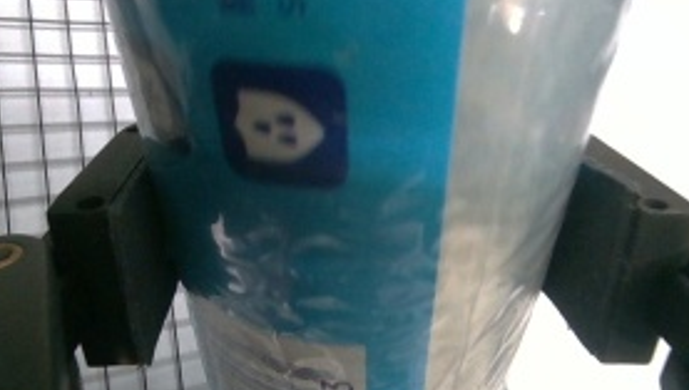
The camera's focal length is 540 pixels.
Operator: Looking at this photo, what's the depth of the roll near (354, 190) in meters? Not visible? Then just say 'null'.
Robot: 0.065 metres.
Operator: distance from camera to the surface at (578, 234) in meters?
Robot: 0.093 metres.
Operator: Guess how far the surface at (240, 130) is from the lens. Measure in meters.
Robot: 0.063 metres.
